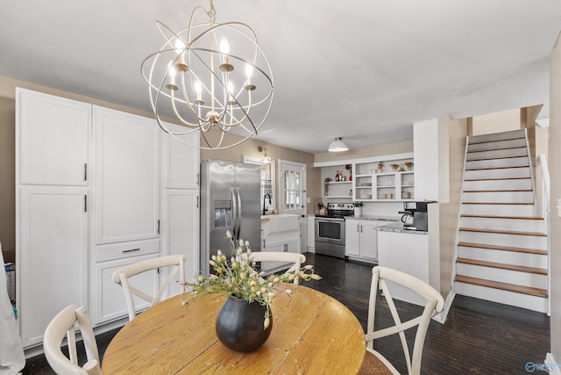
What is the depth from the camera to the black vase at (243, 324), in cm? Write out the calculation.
Edge pixels: (215, 324), (272, 324)
True span across the view ≈ 22.0 cm
Apparent span = 272 − 215 = 57 px
Focal length ≈ 260 px
Distance from the camera = focal length × true span ÷ apparent span = 260 × 22.0 ÷ 57 = 100.4 cm
